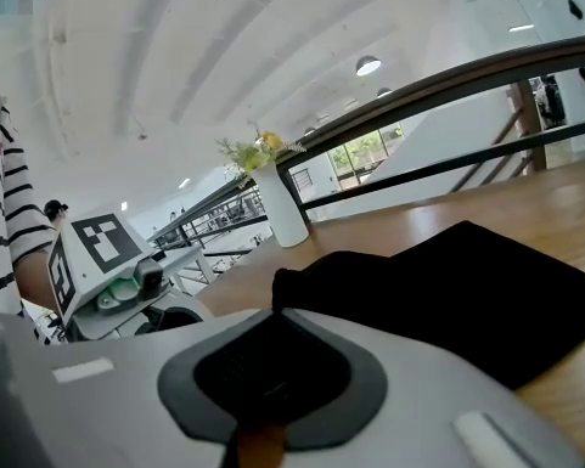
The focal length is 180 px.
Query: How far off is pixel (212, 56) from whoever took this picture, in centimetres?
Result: 226.2 cm.
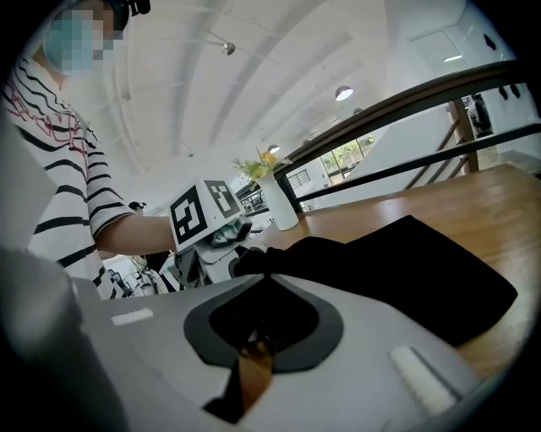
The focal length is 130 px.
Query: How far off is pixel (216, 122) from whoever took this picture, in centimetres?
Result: 329.4 cm.
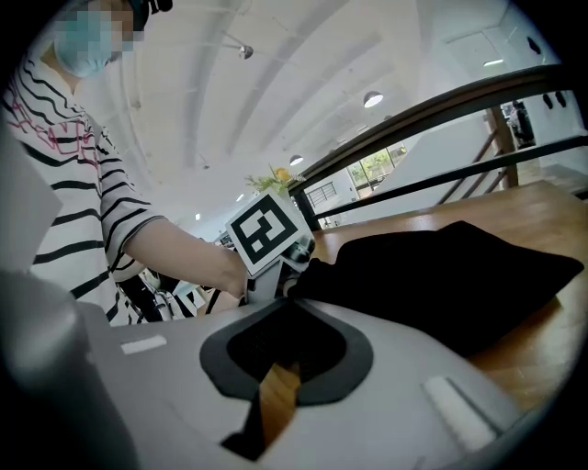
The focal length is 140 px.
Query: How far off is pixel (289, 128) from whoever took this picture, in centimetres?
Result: 395.7 cm.
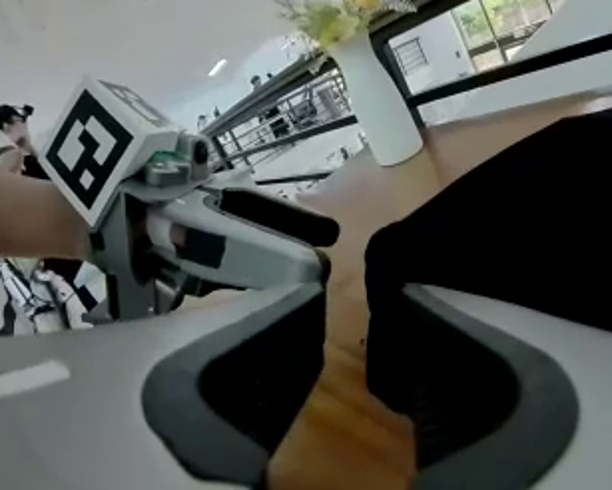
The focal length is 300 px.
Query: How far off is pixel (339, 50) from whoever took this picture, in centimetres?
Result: 42.6 cm.
